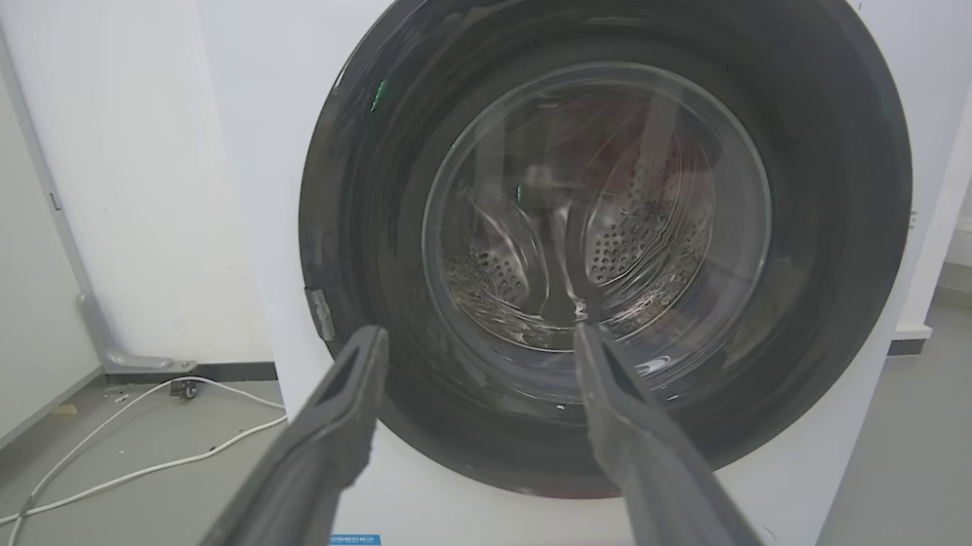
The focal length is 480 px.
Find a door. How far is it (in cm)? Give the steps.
Pixel: (846, 217)
Endpoints: (299, 235), (906, 235)
Size in the image = 906 − 299 = 607 px
Actual size ≈ 48.5 cm
Distance from the camera = focal length × actual size / size in the image = 480 × 48.5 / 607 = 38.4 cm
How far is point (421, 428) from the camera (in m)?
0.457
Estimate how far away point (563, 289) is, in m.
0.491
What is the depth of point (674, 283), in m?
0.491
